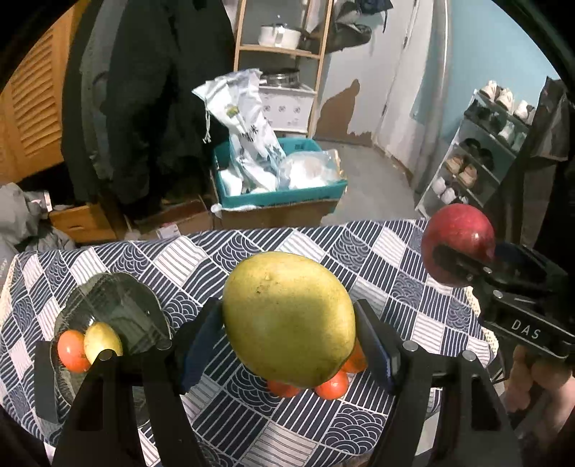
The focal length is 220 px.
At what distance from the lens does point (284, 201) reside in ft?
1.833

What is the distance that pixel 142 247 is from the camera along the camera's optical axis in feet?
1.078

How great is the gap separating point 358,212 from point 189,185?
2.735ft

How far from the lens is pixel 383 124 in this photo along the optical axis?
1585 mm

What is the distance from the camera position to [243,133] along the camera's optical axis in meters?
0.477

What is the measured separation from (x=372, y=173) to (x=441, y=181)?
53.9cm

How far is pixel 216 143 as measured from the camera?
0.585 m

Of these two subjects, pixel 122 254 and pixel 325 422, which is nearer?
pixel 325 422

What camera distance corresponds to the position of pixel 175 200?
0.751 metres

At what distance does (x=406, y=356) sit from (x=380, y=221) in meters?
0.451

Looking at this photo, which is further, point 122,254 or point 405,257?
point 405,257

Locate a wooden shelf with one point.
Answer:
(280, 50)

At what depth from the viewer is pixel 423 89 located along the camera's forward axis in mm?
1128

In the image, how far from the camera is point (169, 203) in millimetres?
753

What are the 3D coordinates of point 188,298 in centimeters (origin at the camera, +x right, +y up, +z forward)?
(-14.4, -8.2, 29.4)

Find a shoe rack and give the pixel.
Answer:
(484, 143)

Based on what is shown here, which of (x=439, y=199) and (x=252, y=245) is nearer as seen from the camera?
(x=252, y=245)

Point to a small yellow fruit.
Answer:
[102,341]

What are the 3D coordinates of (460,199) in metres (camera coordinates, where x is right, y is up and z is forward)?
(0.932, 0.228, 0.893)

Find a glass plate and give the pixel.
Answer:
[119, 305]

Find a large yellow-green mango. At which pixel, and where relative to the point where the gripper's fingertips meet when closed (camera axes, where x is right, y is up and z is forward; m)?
[287,317], offset (0.001, 0.003, -0.041)

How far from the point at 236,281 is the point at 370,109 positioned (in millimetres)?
1919
